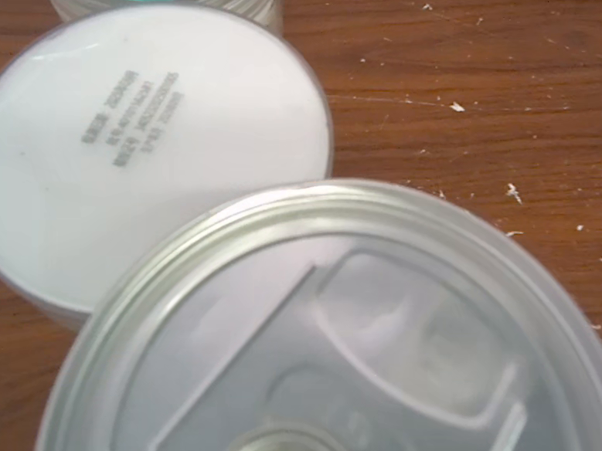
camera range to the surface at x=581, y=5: 10.7 in.
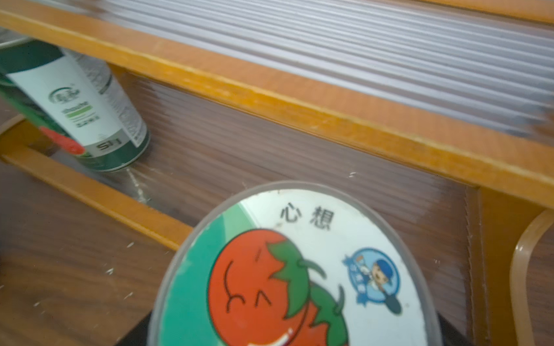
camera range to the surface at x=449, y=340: 2.3 in.
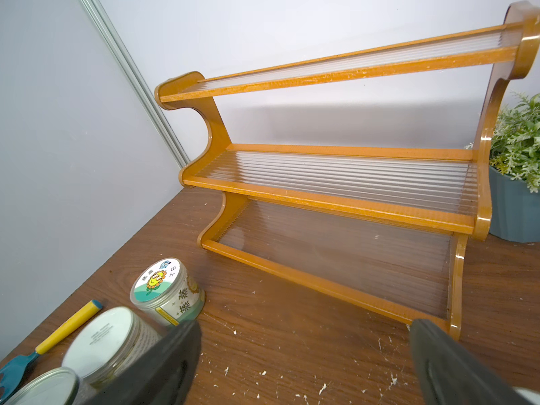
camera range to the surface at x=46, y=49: 23.5 in.
